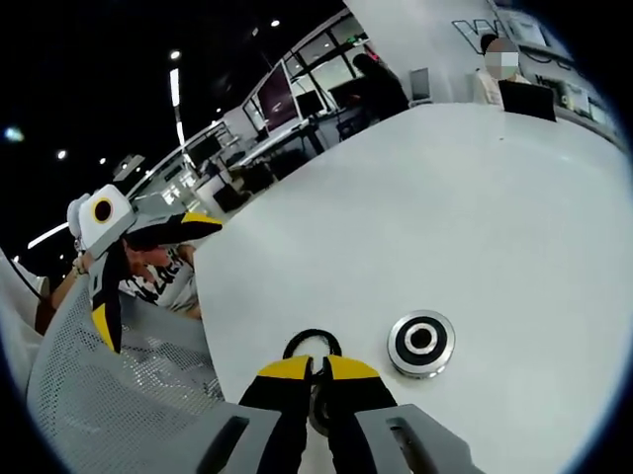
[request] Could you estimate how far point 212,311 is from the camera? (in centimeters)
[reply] ~24 cm
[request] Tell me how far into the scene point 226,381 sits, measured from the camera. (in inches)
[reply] ~6 in
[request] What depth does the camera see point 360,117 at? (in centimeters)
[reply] ~175 cm
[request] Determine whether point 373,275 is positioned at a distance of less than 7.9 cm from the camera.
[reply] no
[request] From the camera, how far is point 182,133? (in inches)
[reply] ~139 in
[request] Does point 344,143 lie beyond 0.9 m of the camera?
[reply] no
